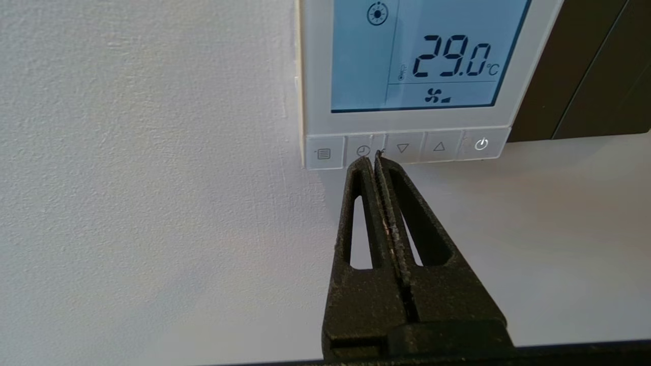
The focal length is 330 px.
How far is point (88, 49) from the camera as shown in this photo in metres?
0.110

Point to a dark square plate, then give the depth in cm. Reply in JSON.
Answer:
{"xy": [585, 71], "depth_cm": 13.1}

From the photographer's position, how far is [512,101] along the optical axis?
0.127 m

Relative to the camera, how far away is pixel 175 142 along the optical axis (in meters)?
0.135

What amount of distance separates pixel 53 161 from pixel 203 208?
0.201 ft

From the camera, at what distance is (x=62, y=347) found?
20.0 cm

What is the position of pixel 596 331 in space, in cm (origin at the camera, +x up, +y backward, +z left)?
(-13.6, -30.2, -25.0)

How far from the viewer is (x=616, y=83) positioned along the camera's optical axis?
0.138 m

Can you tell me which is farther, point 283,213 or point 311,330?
point 311,330

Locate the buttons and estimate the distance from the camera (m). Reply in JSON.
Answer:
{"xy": [402, 149], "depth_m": 0.133}

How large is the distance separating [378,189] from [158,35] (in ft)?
0.300

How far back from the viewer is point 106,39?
10.9 centimetres

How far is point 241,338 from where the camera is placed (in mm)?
228

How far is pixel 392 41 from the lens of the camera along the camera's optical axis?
0.108 metres

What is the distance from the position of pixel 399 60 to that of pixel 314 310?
0.562ft

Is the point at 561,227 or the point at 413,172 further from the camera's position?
the point at 561,227

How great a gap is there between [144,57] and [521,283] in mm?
264

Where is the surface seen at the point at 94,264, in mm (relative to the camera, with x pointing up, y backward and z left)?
(-41, -167, 120)
